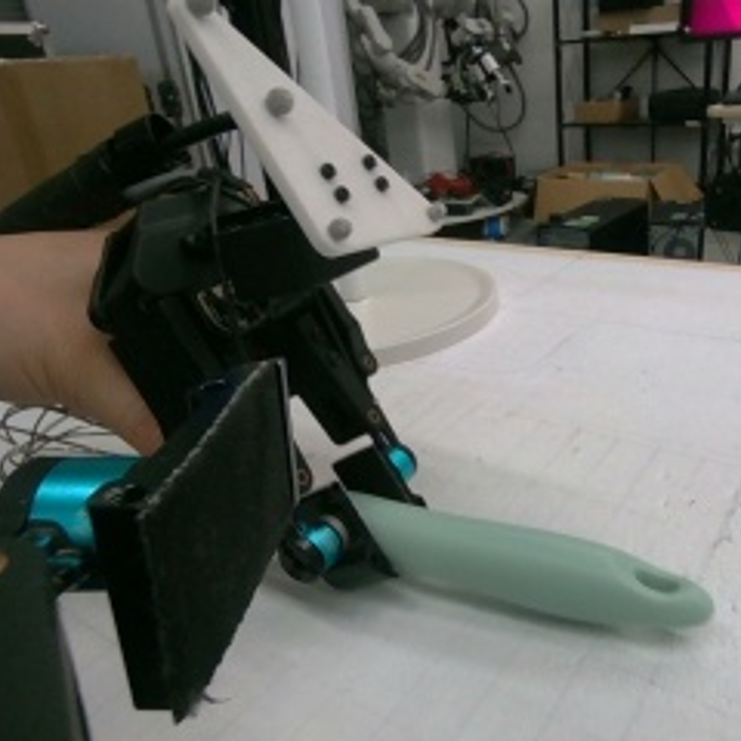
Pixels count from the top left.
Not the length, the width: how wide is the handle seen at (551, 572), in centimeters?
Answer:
Maybe 2.3 centimeters.
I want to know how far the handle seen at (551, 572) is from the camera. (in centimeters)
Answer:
Its depth is about 20.5 centimeters.
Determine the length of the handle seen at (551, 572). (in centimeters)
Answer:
Around 11.0 centimeters, longest side.
